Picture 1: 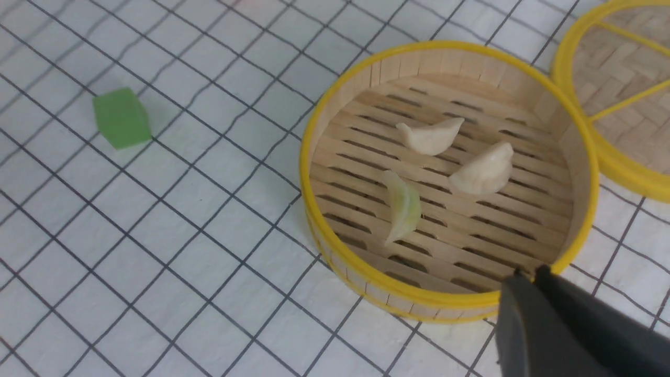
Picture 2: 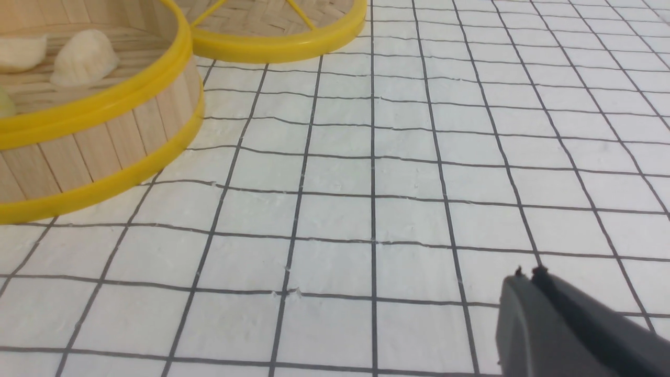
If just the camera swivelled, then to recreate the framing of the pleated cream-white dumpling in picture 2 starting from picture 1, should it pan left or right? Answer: right
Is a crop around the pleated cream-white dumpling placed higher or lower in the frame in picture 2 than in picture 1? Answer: higher
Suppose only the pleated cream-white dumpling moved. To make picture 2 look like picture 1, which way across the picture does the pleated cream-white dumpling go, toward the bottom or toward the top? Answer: toward the bottom
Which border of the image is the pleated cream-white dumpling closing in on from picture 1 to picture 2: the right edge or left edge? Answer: left edge
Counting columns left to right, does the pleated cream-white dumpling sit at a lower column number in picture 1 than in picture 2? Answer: no
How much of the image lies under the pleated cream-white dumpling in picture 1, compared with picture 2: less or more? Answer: less
